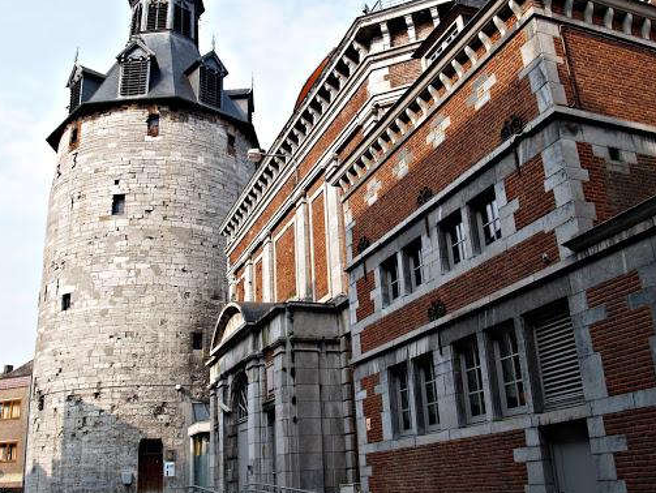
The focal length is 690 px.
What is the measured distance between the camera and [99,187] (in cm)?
3247

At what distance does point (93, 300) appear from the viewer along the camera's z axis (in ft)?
101

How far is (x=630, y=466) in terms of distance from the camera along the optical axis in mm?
7311

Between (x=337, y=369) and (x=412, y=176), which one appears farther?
(x=337, y=369)

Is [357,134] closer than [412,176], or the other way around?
[412,176]

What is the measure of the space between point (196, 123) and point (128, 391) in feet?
44.2

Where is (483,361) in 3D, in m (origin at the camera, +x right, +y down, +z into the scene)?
(2.21, 1.65, 9.91)

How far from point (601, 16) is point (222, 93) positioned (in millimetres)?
28262

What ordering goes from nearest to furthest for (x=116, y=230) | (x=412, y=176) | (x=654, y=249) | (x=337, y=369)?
(x=654, y=249), (x=412, y=176), (x=337, y=369), (x=116, y=230)

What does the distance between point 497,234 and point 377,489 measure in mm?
5418

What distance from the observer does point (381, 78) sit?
16.3 metres

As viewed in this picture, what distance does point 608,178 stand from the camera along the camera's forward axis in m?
8.92

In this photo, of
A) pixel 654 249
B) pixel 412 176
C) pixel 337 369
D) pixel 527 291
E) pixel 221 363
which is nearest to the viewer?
pixel 654 249

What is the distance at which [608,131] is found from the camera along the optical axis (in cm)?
922

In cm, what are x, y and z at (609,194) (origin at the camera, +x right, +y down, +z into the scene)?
(358, -66, 877)

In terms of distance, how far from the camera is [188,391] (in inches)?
1202

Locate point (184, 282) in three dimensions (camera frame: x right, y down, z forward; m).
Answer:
(-6.59, 1.64, 31.71)

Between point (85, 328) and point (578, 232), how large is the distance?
26.4m

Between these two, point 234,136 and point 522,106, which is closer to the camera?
point 522,106

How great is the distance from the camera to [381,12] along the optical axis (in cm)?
1651

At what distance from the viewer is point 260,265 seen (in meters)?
25.5

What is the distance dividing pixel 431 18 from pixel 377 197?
564cm

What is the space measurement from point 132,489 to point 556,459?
2440cm
